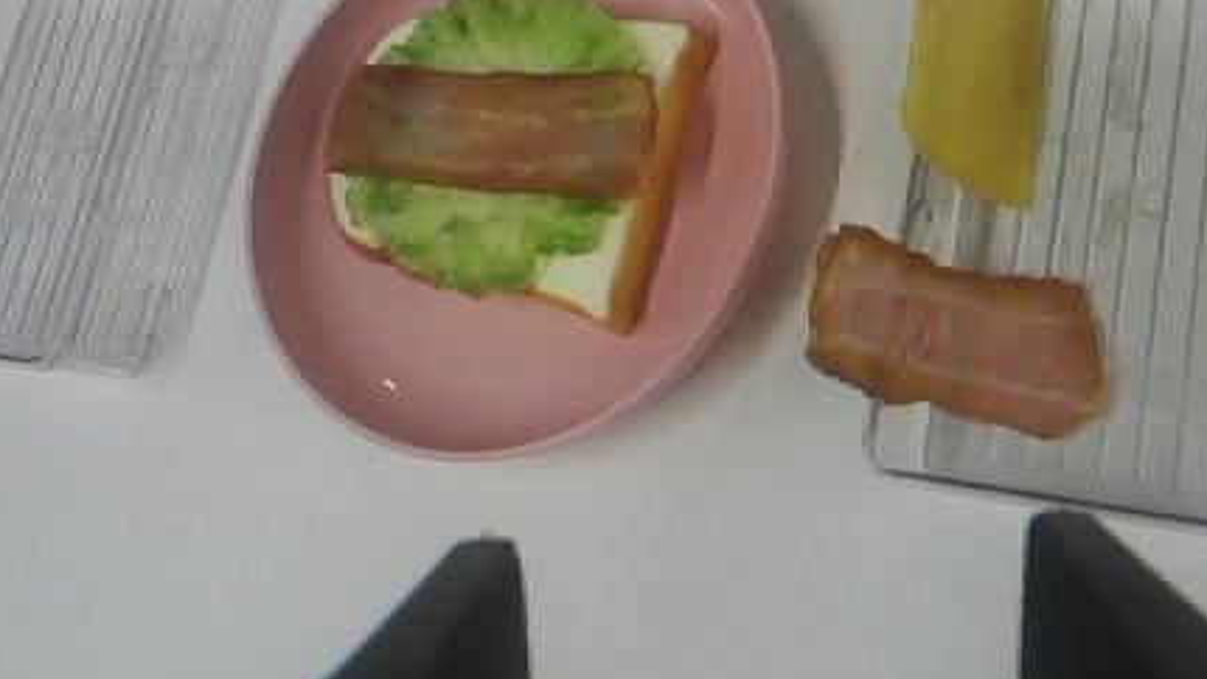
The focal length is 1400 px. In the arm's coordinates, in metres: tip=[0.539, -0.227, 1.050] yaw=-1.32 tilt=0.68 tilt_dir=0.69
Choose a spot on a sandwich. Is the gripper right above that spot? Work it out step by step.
Sandwich: at (503, 144)
Going straight down, the gripper lands at: (1076, 612)
Error right in the image ≈ -0.184 m
Error up in the image ≈ 0.158 m
Image right, in the arm's axes = (cos(yaw), sin(yaw)) = (cos(-1.32), sin(-1.32)) = (0.248, -0.969)
Image up, in the arm's axes = (-sin(yaw), cos(yaw)) = (0.969, 0.248)
Move = error right × image right + error up × image up = -0.184 × (0.248, -0.969) + 0.158 × (0.969, 0.248) = (0.107, 0.217) m
New position = tip + move = (0.539, -0.227) + (0.107, 0.217) = (0.646, -0.010) m
Length of the move = √(0.107² + 0.217²) = 0.242 m
Lined up (within 0.02 m)? 0.242 ≥ 0.02, so no
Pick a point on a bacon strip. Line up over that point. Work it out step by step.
Bacon strip: at (989, 346)
Going straight down, the gripper lands at: (1076, 612)
Error right in the image ≈ -0.019 m
Error up in the image ≈ 0.075 m
Image right, in the arm's axes = (cos(yaw), sin(yaw)) = (cos(-1.32), sin(-1.32)) = (0.248, -0.969)
Image up, in the arm's axes = (-sin(yaw), cos(yaw)) = (0.969, 0.248)
Move = error right × image right + error up × image up = -0.019 × (0.248, -0.969) + 0.075 × (0.969, 0.248) = (0.068, 0.037) m
New position = tip + move = (0.539, -0.227) + (0.068, 0.037) = (0.607, -0.190) m
Length of the move = √(0.068² + 0.037²) = 0.077 m
Already lined up (within 0.02 m)? 0.077 ≥ 0.02, so no
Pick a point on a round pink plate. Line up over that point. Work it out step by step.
Round pink plate: at (447, 374)
Going straight down, the gripper lands at: (1076, 612)
Error right in the image ≈ -0.212 m
Error up in the image ≈ 0.081 m
Image right, in the arm's axes = (cos(yaw), sin(yaw)) = (cos(-1.32), sin(-1.32)) = (0.248, -0.969)
Image up, in the arm's axes = (-sin(yaw), cos(yaw)) = (0.969, 0.248)
Move = error right × image right + error up × image up = -0.212 × (0.248, -0.969) + 0.081 × (0.969, 0.248) = (0.026, 0.226) m
New position = tip + move = (0.539, -0.227) + (0.026, 0.226) = (0.565, -0.001) m
Length of the move = √(0.026² + 0.226²) = 0.227 m
Already lined up (within 0.02 m)? 0.227 ≥ 0.02, so no
